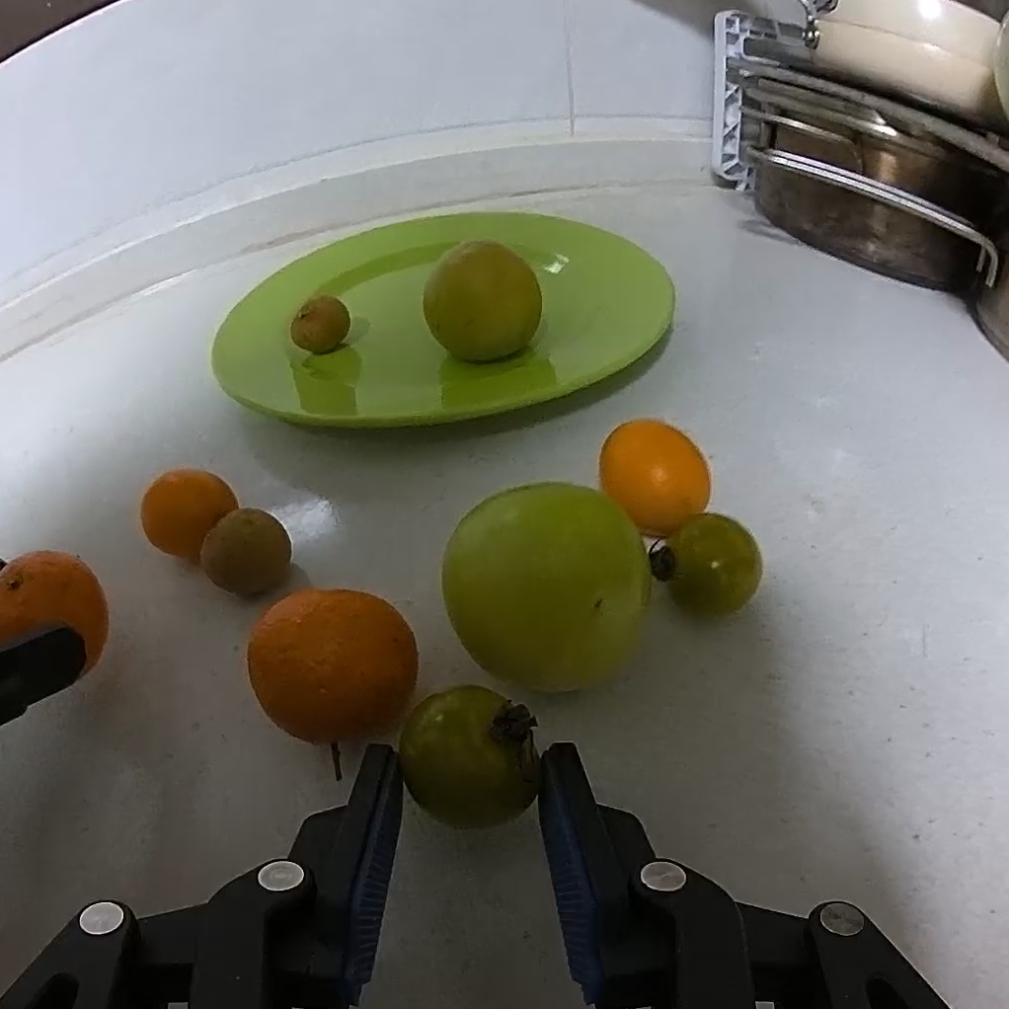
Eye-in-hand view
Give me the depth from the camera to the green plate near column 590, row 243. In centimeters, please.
28.9

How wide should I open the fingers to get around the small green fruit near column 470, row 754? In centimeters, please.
2.7

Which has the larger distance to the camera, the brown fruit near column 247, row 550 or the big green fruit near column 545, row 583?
brown fruit

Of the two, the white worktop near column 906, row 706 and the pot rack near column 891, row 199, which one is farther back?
pot rack

